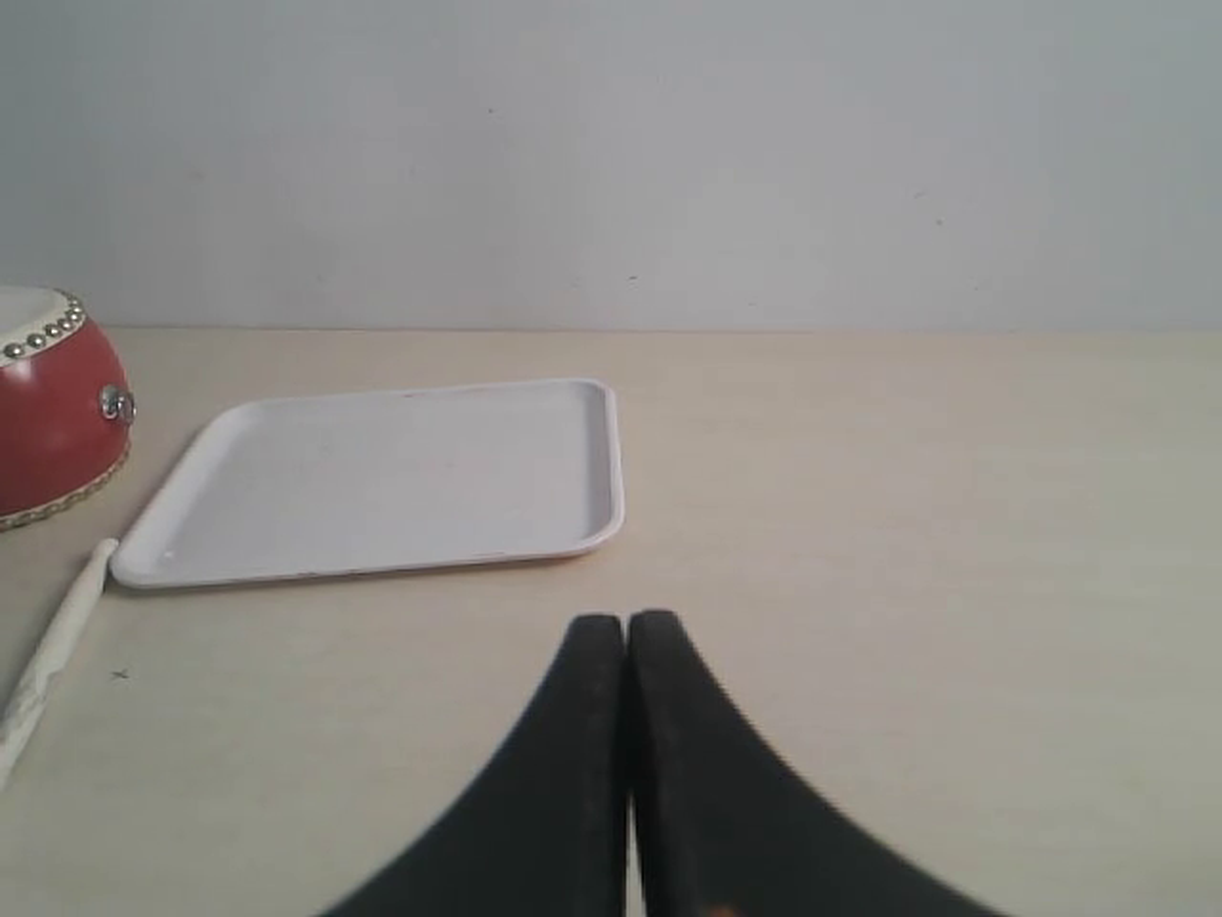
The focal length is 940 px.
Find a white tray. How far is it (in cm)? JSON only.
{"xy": [329, 486], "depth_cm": 54.9}
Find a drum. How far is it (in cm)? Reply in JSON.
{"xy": [65, 400], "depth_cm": 52.5}
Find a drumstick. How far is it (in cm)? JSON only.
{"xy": [65, 629], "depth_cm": 44.4}
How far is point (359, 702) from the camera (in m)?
0.40
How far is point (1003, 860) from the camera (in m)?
0.32
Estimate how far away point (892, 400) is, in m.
0.60
